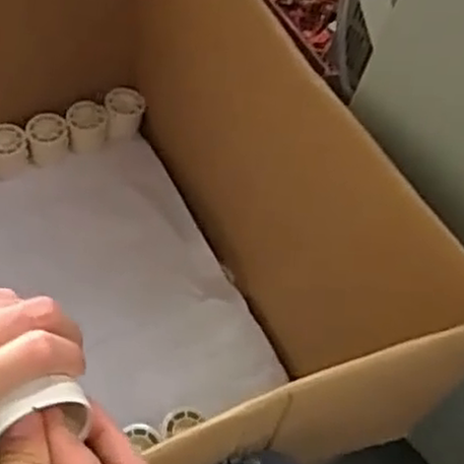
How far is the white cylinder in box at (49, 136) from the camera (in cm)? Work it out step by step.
Opposite edges: (46, 112), (46, 165)
Physical size ≈ 7.1 cm
Size in pixels = 165 − 112 = 53 px
Focal length ≈ 730 px
Depth = focal length × physical size ÷ size in pixels = 730 × 7.1 ÷ 53 = 97.8 cm
